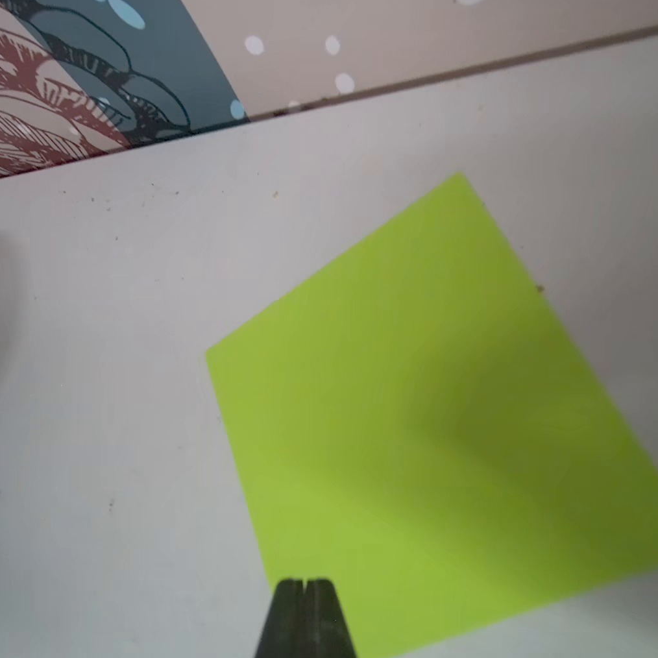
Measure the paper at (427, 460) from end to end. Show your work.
Actual size ≈ 11.6 cm
Opposite edges: (265, 567), (583, 359)
Apparent size = √((583 − 265)² + (567 − 359)²) = 380 px
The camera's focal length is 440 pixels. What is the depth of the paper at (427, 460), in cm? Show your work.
Distance from the camera = focal length × actual size ÷ apparent size = 440 × 11.6 ÷ 380 = 13.4 cm
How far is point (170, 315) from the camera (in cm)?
19.8
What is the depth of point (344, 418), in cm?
14.8
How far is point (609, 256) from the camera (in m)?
0.121
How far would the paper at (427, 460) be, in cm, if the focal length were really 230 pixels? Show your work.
Distance from the camera = focal length × actual size ÷ apparent size = 230 × 11.6 ÷ 380 = 7.0 cm
